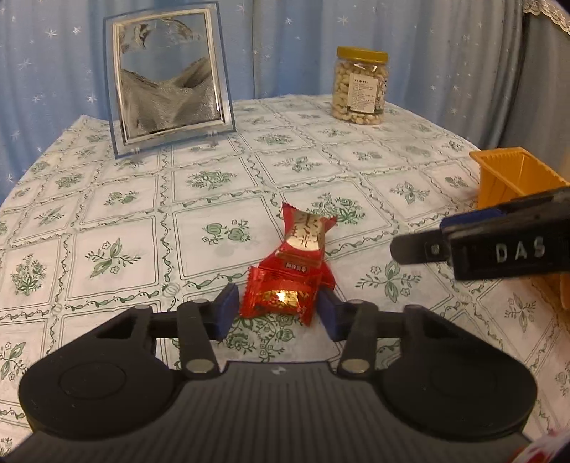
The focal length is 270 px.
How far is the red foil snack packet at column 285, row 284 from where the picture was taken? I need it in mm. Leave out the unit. 158
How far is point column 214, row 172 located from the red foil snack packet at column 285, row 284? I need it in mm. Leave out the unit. 172
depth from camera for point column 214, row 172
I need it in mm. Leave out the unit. 282
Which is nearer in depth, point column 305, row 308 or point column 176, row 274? point column 305, row 308
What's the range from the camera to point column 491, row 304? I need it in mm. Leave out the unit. 155
